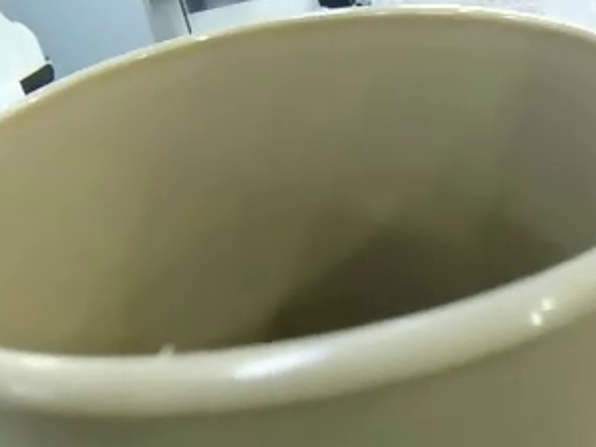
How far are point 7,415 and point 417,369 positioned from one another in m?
0.030

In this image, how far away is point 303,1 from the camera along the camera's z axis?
3901mm

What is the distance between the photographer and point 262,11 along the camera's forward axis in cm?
395.8

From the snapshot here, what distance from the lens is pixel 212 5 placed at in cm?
399.8

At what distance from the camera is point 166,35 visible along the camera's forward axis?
3.878 m

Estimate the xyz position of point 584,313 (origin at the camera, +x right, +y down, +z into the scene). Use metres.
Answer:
(0.020, 0.006, 0.047)

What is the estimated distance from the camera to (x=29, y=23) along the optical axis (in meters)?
3.742

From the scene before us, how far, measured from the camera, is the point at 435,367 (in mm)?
46

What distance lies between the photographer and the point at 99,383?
4.8cm

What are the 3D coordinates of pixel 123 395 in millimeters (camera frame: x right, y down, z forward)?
(-12, 11, 47)

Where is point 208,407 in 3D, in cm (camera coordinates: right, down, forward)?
(-0.6, 1.2, 4.7)

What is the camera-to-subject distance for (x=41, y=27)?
3.744 meters

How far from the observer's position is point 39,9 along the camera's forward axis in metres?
3.697
